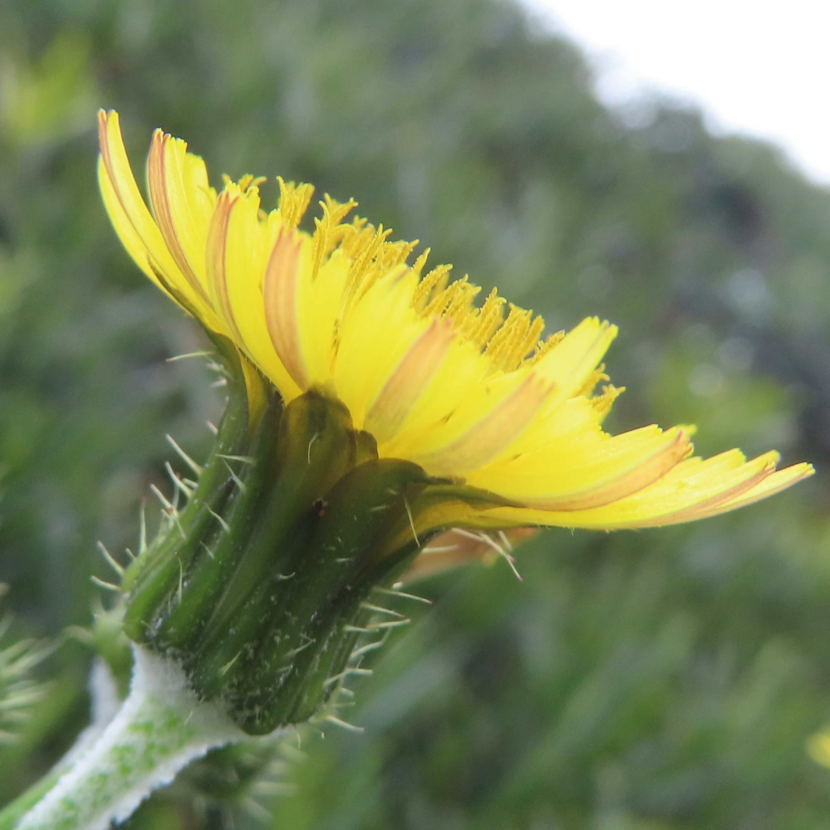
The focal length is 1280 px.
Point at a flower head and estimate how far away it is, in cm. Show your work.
Location: (363, 436)
Edge pixels: (124, 241), (806, 476)
Size in pixels = √((806 - 124)² + (476 - 241)²) = 721 px
Physical size ≈ 2.6 cm
Depth = focal length × physical size / size in pixels = 1280 × 2.6 / 721 = 4.6 cm
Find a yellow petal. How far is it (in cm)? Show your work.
Location: (679, 495)
Edge pixels: (490, 519), (811, 467)
Size in pixels = √((811 - 490)² + (519 - 467)²) = 325 px
Physical size ≈ 1.2 cm
Depth = focal length × physical size / size in pixels = 1280 × 1.2 / 325 = 4.7 cm
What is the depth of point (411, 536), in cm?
4.9
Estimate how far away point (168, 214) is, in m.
0.044
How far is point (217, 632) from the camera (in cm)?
4.8
